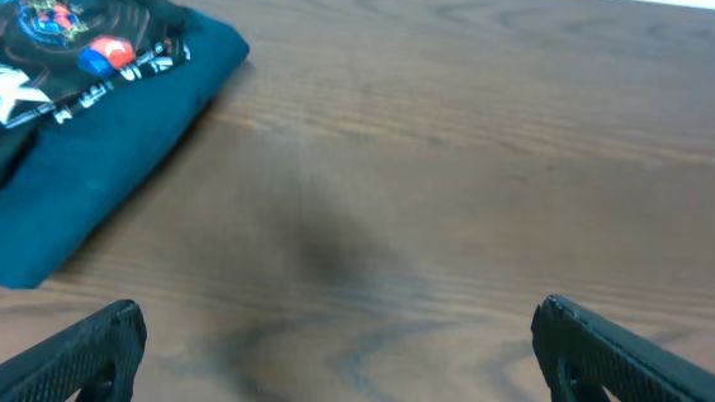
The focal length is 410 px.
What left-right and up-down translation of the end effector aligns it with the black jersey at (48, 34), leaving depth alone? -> You'd go 22.1 cm left and 3.1 cm up.
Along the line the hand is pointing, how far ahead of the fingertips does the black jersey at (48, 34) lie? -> 25.2 cm in the pointing direction.
